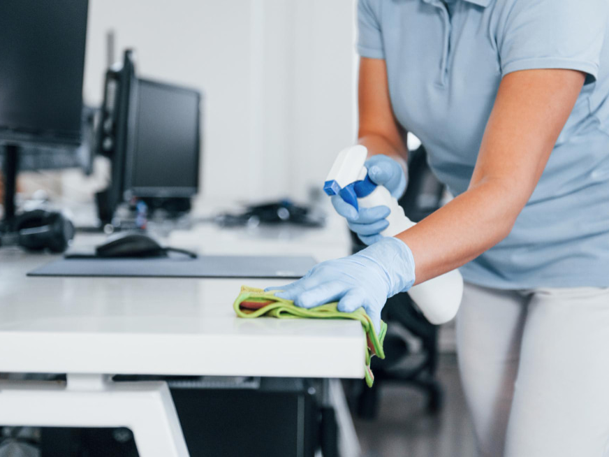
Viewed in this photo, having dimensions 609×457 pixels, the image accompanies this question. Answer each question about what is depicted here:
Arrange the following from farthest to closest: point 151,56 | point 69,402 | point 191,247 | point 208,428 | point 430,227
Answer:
point 151,56
point 191,247
point 208,428
point 430,227
point 69,402

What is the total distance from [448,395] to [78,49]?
7.39 feet

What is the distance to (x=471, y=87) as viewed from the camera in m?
0.99

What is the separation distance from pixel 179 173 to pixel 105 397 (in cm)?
187

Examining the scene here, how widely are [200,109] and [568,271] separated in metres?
1.82

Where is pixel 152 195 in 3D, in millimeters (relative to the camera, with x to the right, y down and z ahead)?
(-549, -120, 2189)

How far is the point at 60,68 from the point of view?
1.19m

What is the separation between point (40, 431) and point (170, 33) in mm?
3680

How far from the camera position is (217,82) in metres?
4.09

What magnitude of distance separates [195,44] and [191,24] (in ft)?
0.44

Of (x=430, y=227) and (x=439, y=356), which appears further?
(x=439, y=356)

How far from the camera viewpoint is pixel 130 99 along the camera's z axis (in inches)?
63.4

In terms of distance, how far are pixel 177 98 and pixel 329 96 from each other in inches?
75.2

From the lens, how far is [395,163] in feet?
3.19

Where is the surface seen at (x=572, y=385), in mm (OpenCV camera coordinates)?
(419, 245, 942)

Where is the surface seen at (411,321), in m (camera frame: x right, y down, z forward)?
(0.43, 0.38, 2.46)

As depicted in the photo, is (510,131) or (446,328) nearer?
(510,131)

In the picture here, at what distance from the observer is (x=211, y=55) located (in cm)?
409

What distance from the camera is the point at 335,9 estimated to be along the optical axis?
402 cm

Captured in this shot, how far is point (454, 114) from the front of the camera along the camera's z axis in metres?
1.02

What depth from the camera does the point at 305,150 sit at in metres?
4.15

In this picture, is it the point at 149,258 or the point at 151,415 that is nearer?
the point at 151,415

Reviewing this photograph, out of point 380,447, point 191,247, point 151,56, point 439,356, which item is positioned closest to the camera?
point 191,247
